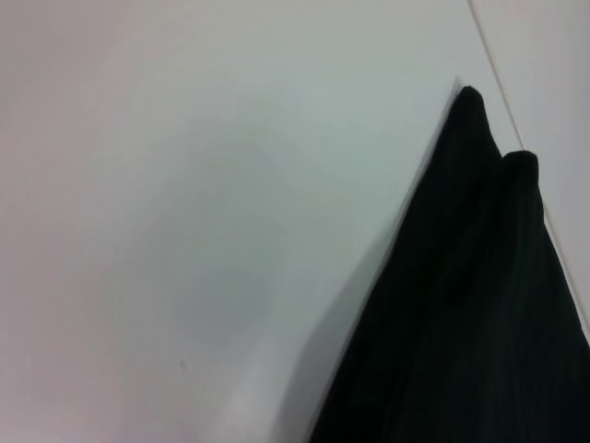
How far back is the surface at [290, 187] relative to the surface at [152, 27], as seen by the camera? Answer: Behind the surface at [152, 27], at a greater camera distance, sits the surface at [290, 187], by 38 millimeters.
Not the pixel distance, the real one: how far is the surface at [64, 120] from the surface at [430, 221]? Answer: The direct distance between the surface at [64, 120] and the surface at [430, 221] works out to 169 millimeters.
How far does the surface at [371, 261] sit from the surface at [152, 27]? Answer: Taking depth into account, the surface at [152, 27] and the surface at [371, 261] are 120 millimeters apart.
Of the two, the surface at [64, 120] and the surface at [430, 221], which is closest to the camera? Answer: Of the two, the surface at [64, 120] and the surface at [430, 221], the one nearest the camera is the surface at [64, 120].
